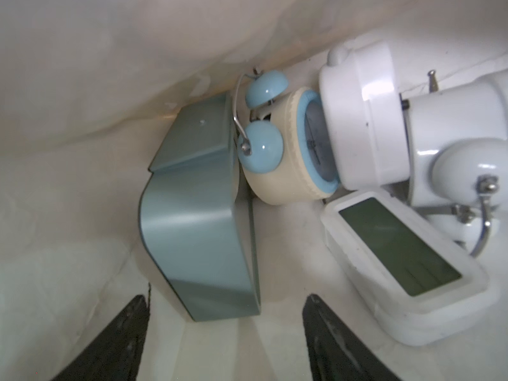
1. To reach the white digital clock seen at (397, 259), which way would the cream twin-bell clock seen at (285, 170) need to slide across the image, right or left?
Right.
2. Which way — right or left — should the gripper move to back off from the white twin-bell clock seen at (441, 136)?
Left.
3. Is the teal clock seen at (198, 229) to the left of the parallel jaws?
Yes.
